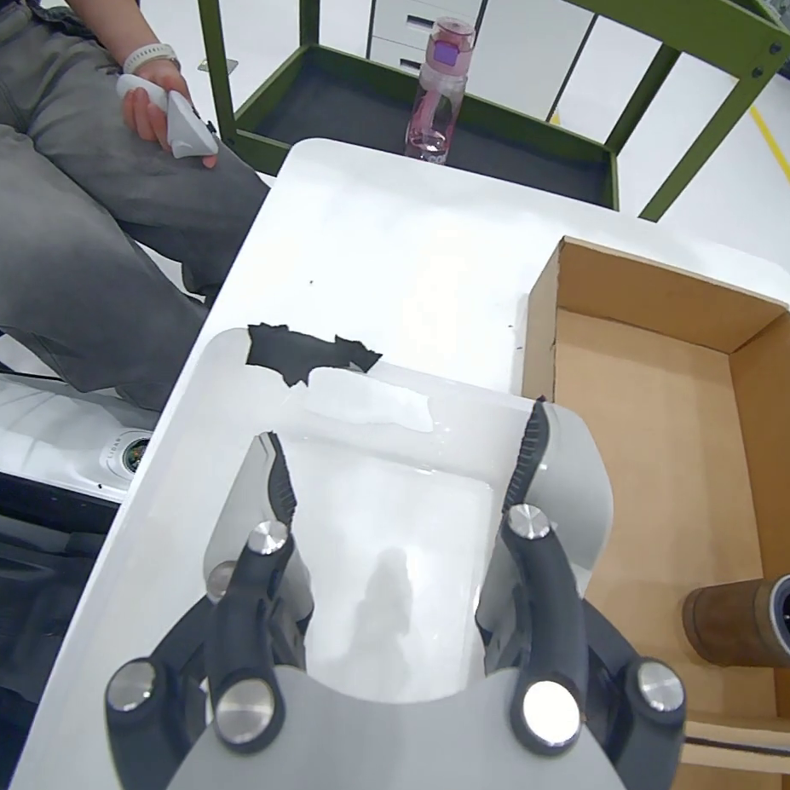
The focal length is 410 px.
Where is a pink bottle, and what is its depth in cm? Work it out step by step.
Location: (436, 90)
Edges: (419, 85), (464, 94)
Apparent span = √((464 − 419)² + (94 − 85)²) = 46 px
True span ≈ 7.3 cm
Distance = focal length × true span ÷ apparent span = 410 × 7.3 ÷ 46 = 65.1 cm
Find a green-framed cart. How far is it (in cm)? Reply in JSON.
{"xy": [667, 24], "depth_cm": 38.5}
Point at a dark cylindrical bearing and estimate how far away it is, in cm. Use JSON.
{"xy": [761, 621], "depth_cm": 21.4}
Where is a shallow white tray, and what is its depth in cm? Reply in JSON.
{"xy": [360, 509], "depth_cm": 27.8}
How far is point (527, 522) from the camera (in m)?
0.088
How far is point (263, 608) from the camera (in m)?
0.074
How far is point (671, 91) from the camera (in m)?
2.130
